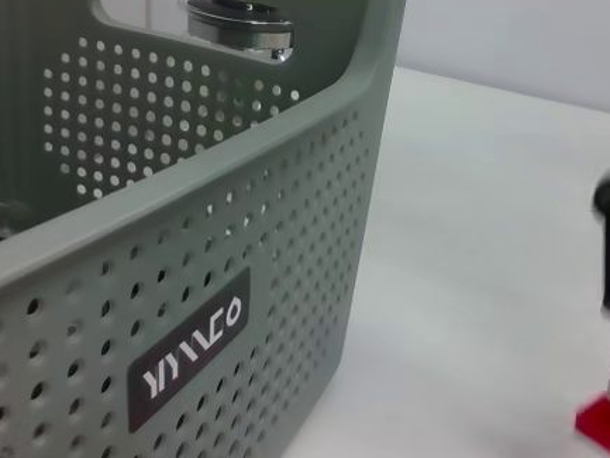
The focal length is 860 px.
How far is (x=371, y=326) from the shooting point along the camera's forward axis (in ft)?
1.45

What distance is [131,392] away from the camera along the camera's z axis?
0.21 metres

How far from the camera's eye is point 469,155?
687mm

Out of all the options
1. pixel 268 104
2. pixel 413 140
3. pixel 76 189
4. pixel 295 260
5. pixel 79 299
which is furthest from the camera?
pixel 413 140

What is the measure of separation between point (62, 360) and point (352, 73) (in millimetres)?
142

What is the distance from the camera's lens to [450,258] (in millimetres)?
520

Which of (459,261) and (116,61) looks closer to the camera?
(116,61)

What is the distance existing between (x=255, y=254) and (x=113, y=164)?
0.22m

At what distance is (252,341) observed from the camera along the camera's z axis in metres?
0.27

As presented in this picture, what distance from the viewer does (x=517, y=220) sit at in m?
0.58

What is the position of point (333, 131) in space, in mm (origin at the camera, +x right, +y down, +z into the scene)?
(9, -33, 286)

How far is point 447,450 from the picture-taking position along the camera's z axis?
14.16 inches

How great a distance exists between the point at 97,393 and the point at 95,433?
0.01 m

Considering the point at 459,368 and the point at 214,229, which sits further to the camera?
the point at 459,368

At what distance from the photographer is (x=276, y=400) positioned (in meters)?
0.31

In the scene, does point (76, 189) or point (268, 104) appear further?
point (76, 189)

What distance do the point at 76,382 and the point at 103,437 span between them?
2.2 centimetres

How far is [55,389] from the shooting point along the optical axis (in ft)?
0.61

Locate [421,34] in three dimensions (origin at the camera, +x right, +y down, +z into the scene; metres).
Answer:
(0.125, -0.208, 0.915)

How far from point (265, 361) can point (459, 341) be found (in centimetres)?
17.8

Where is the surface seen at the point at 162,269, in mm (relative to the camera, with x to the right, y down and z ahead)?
(-35, 10, 209)

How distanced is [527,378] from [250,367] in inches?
7.44

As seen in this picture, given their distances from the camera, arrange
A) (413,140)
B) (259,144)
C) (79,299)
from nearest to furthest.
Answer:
1. (79,299)
2. (259,144)
3. (413,140)
